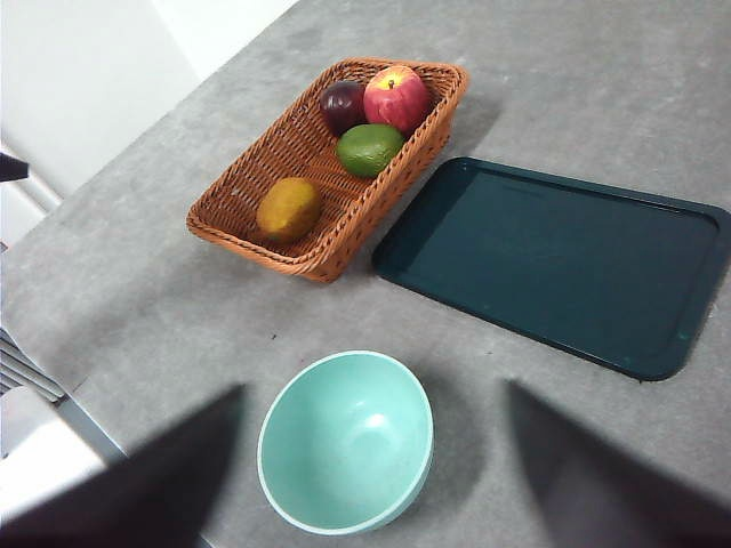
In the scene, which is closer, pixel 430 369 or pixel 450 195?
pixel 430 369

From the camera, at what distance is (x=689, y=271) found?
15.12 inches

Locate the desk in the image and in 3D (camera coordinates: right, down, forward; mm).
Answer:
(548, 67), at (198, -234, 591)

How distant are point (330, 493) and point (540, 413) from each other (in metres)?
0.29

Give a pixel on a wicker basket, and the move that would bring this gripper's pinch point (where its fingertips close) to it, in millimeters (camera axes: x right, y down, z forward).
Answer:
[246,224], offset (-143, -83, 445)

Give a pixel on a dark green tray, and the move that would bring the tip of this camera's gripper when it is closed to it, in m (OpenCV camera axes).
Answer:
(560, 264), offset (0.151, -0.036, 0.300)

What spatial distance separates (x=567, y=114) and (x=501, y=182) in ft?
0.37

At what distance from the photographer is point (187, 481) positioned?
0.292ft

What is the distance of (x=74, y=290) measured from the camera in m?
0.61

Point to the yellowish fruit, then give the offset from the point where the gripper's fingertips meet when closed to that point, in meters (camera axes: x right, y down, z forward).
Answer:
[288,208], offset (-0.084, -0.092, 0.373)

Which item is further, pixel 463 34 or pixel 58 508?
pixel 463 34

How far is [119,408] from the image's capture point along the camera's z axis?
1.576 ft

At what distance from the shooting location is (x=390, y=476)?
13.99 inches

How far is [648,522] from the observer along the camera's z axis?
0.07 m

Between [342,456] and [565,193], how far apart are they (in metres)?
0.30

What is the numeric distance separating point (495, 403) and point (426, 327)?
0.09 metres

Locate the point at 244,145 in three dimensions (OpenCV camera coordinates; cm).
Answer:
(-17.5, -17.2, 69.7)

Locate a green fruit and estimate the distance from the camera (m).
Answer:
[368,147], 0.510 m

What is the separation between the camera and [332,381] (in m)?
0.38

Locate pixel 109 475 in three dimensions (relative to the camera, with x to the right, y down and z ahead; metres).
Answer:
(-0.042, 0.032, 0.081)

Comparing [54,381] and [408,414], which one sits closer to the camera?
[408,414]

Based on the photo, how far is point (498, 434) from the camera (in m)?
0.36
